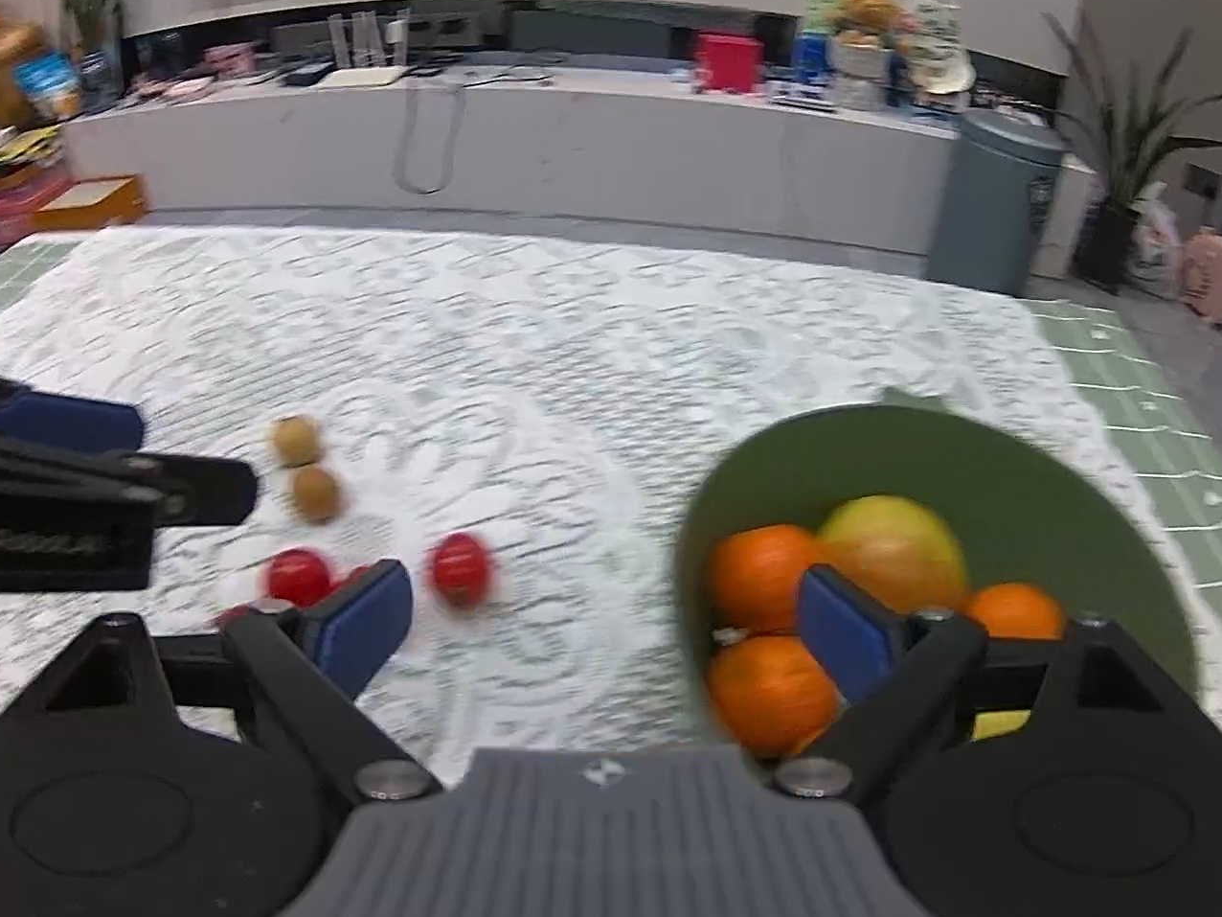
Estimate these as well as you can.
### Turn this picture upside down. Is the yellow fruit located at (891, 545) then on the right or left of the rounder red tomato located at (460, 562)?
(A) left
(B) right
A

### For the shortest reach from an image edge to the green bowl located at (1024, 515), should the arm enter from the right or left edge?
(A) left
(B) right
B

### Which way does the green bowl located at (1024, 515) travel if it's shoved outward, away from the photo's middle, right or left?
(A) left
(B) right
B

### In a left-right mirrored copy of the photo, which side of the rounder red tomato located at (460, 562) is the yellow fruit located at (891, 545) on, left or right?
(A) right
(B) left
B

